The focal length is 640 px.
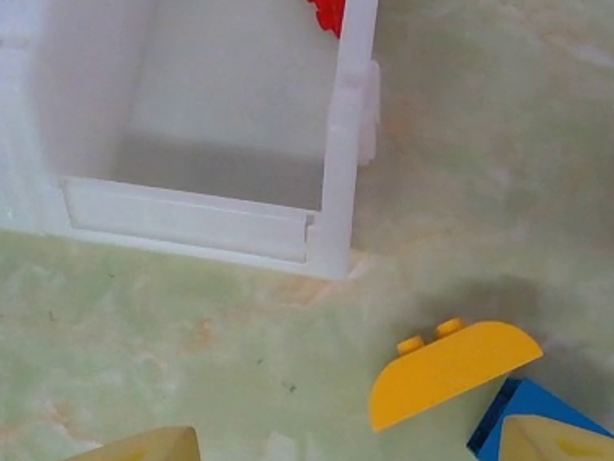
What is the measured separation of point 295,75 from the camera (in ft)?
0.92

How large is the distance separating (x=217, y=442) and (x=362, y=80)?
15.2 cm

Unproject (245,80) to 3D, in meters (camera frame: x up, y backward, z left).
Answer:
(0.067, -0.282, 0.027)

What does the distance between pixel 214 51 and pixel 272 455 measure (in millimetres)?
175

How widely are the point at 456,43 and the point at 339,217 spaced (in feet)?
0.38

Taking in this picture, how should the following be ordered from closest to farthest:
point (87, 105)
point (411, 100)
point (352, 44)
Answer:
point (352, 44) < point (87, 105) < point (411, 100)

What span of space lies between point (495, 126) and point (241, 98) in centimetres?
11.1

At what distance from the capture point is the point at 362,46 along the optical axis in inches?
7.77

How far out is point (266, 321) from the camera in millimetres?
262

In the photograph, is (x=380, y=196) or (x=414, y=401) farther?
(x=380, y=196)

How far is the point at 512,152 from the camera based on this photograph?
0.860ft

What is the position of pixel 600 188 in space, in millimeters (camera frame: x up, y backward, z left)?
(17, -254, -121)

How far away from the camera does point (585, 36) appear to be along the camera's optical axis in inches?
10.57

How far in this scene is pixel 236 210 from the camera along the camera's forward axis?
0.739 feet

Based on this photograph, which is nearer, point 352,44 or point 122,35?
point 352,44

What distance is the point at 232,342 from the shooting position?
10.31 inches

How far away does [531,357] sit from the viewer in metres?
0.21

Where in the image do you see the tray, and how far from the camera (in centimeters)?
(186, 220), 23.2 centimeters
